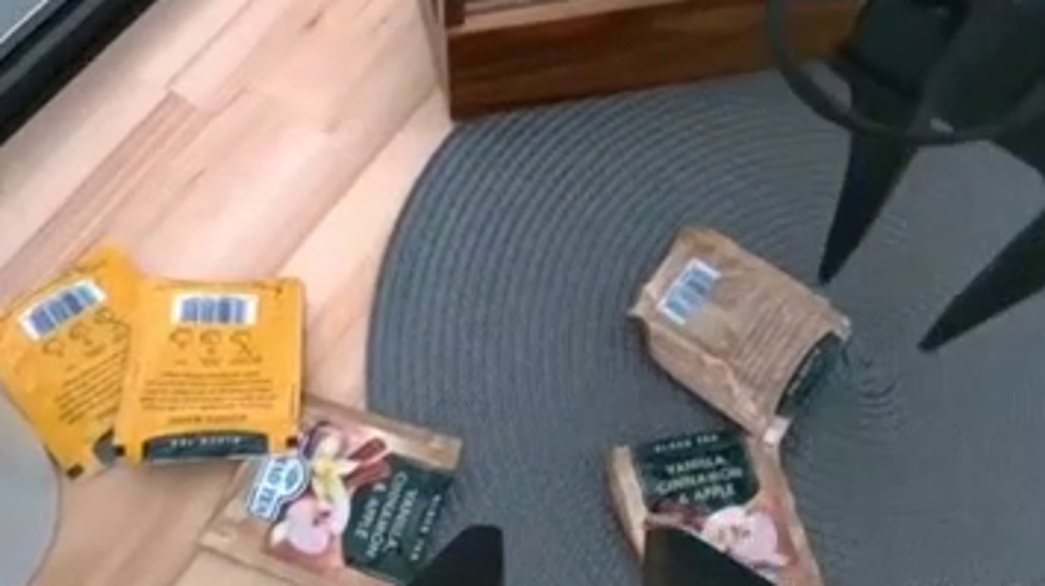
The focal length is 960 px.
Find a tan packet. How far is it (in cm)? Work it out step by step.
Position in the image: (328, 513)
Edges: (248, 464), (430, 532)
Size in pixels = √((430 − 248)² + (532 − 464)²) = 194 px
True size ≈ 6.9 cm
Depth = focal length × true size / size in pixels = 960 × 6.9 / 194 = 34.1 cm
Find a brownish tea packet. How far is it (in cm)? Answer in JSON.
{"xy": [702, 484], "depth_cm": 33.8}
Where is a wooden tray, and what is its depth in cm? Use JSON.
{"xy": [604, 33], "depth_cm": 36.9}
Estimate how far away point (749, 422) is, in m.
0.34
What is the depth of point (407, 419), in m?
0.35
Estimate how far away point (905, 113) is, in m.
0.26
